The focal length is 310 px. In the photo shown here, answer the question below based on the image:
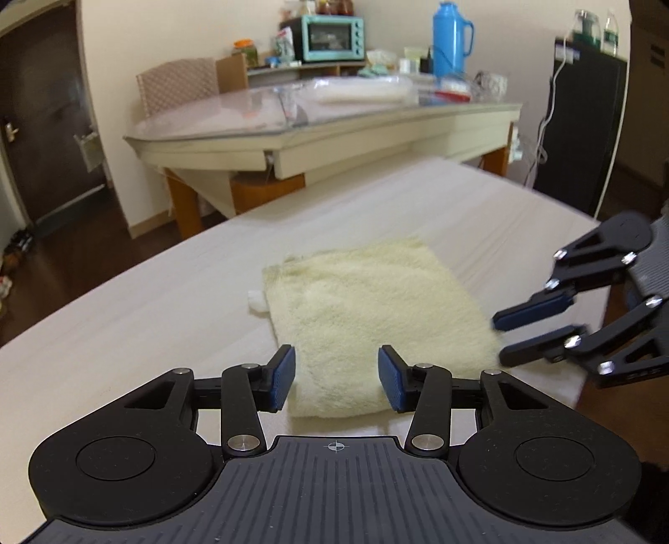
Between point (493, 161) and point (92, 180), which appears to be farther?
point (92, 180)

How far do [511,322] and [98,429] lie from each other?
210 mm

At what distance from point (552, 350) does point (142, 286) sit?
33.7 centimetres

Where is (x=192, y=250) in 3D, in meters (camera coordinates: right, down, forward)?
(-0.153, -0.027, 0.311)

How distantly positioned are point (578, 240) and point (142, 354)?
33.3 cm

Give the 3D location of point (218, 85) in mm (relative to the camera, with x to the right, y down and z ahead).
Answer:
(-630, -1023, 1381)

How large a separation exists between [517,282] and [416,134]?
361mm

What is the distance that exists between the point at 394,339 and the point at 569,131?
1069mm

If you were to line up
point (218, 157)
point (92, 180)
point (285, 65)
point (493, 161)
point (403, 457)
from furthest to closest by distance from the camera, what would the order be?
point (92, 180) > point (285, 65) > point (493, 161) > point (218, 157) > point (403, 457)

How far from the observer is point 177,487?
0.130 ft

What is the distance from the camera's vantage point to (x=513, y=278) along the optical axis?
0.246m

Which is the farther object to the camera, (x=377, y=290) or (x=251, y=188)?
(x=251, y=188)

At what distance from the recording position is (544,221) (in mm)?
324

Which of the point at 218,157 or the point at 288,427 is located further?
the point at 218,157

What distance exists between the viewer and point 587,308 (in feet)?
0.688

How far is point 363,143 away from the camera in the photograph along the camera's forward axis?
42.8 centimetres

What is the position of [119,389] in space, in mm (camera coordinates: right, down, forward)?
(-155, 82, 175)

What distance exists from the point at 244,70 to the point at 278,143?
1217 millimetres

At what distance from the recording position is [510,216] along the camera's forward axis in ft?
1.089

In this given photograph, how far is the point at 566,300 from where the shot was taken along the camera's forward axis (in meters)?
0.153

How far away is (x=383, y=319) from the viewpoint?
20.4 centimetres

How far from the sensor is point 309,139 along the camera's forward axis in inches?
14.06

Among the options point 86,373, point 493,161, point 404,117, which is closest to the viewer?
point 86,373
